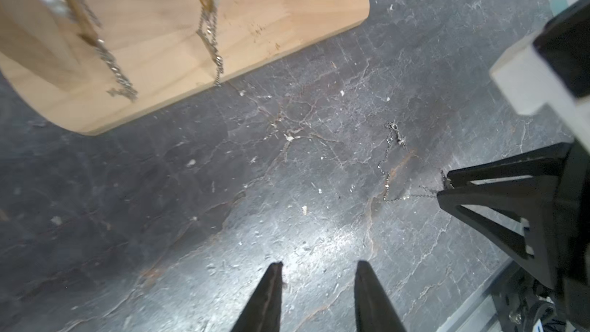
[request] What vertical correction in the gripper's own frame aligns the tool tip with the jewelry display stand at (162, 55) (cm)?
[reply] Up: 6.4 cm
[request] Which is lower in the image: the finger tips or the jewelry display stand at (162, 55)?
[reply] The finger tips
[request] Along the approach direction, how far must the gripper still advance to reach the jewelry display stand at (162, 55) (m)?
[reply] 0.098 m
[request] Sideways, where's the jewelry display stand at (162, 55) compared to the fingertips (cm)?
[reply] Left: 9.7 cm
